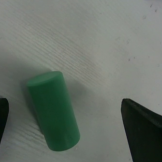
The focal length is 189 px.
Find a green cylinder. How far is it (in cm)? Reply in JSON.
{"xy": [53, 110], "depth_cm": 13.8}
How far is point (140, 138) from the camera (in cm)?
10.9
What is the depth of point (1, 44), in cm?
14.1
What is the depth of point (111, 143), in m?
0.20
